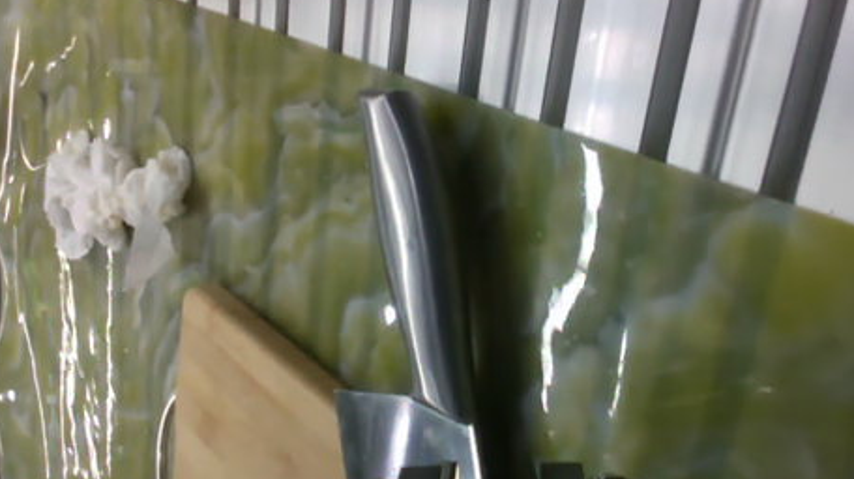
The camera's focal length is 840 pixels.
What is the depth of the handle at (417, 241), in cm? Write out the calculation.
Real size ≈ 11.3 cm
Edge pixels: (390, 93), (450, 416)
Size in pixels = √((450 - 390)² + (416 - 93)²) = 329 px
Depth = focal length × real size / size in pixels = 840 × 11.3 / 329 = 28.9 cm
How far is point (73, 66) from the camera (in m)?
0.527
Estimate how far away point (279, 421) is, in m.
0.378
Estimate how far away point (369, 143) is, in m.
0.296
